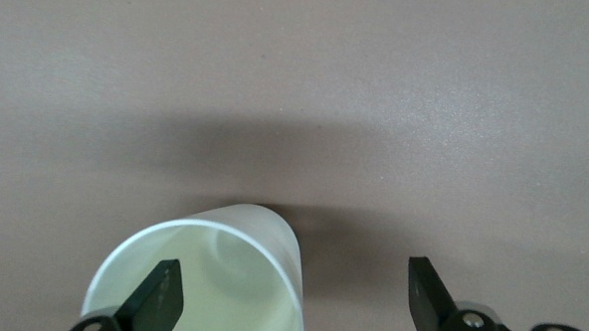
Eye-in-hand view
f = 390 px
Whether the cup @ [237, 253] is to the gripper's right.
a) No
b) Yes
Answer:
a) No
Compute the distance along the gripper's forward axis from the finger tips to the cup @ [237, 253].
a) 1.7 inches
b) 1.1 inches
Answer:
a) 1.7 inches
